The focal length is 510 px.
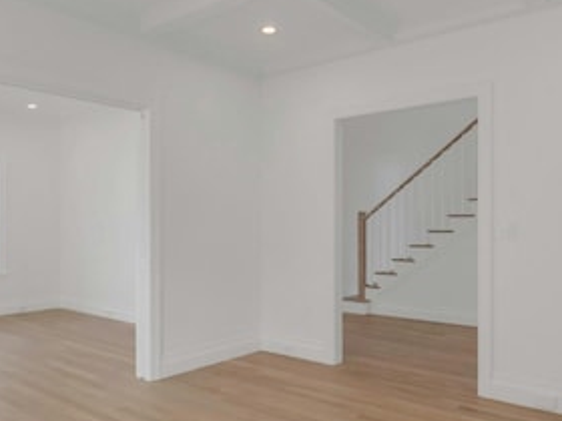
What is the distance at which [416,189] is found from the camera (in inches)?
292

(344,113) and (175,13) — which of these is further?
(344,113)

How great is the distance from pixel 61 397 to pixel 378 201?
571cm

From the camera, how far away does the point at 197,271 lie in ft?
14.8

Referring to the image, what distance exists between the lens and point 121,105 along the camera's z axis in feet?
13.2

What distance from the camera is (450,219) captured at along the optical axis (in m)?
7.00

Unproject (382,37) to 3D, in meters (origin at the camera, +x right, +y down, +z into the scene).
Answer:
(0.79, -1.36, 4.13)

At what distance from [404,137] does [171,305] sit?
197 inches

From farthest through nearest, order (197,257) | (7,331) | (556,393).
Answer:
(7,331) → (197,257) → (556,393)

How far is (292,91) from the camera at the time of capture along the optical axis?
503cm

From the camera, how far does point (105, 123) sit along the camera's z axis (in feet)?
23.3

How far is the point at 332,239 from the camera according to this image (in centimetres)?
467

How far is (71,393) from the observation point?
147 inches

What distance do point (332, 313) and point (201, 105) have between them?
2241 millimetres

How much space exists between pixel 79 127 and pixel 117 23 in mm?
4040

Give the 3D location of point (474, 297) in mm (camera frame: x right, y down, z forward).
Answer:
(2541, 1168, 6726)

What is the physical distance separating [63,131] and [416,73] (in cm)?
565

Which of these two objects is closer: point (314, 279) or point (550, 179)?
point (550, 179)

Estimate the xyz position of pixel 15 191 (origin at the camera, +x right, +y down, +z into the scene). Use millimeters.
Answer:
(-3863, -259, 7314)

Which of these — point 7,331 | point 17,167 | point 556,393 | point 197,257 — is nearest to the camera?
point 556,393

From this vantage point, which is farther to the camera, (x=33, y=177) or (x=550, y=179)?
(x=33, y=177)

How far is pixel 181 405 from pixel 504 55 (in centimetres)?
344

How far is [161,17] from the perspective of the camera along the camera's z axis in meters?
3.79
